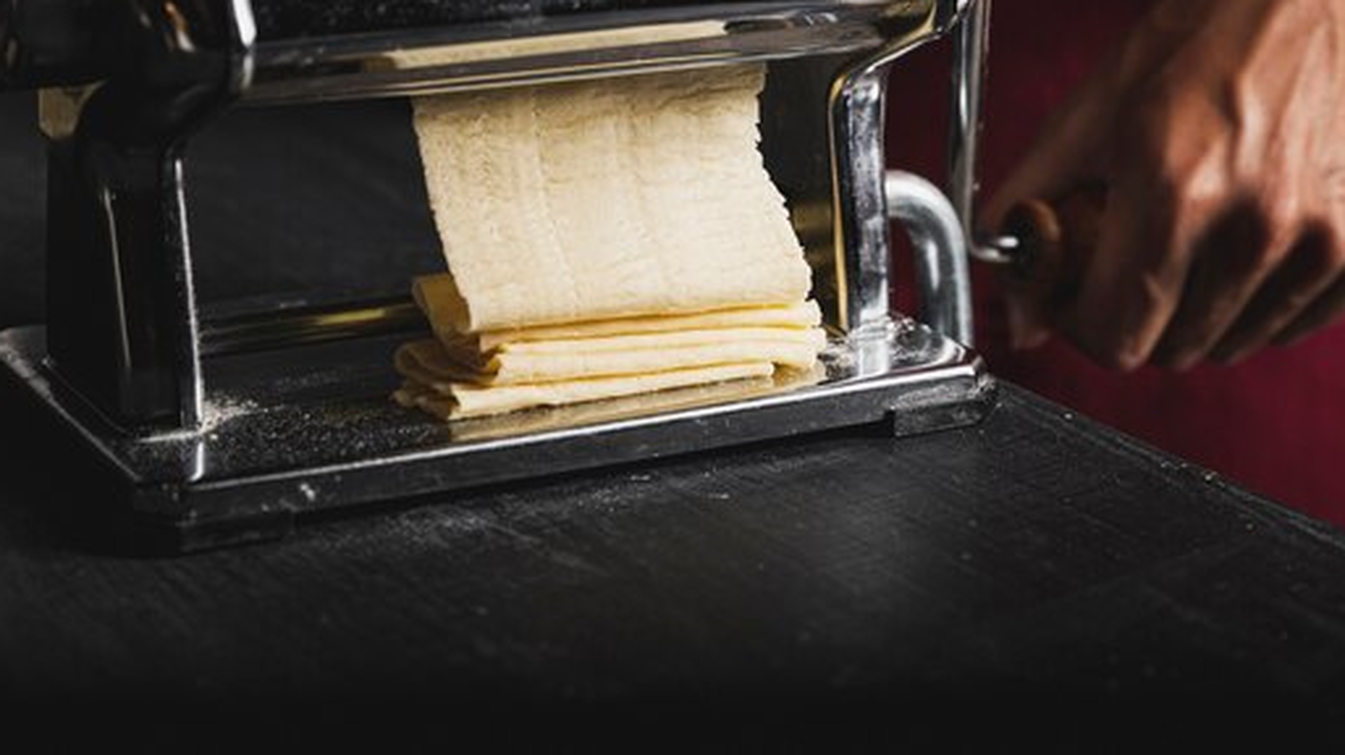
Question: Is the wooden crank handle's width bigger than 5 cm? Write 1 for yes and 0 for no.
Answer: 0

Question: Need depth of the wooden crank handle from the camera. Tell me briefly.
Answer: It's about 81.5 cm away.

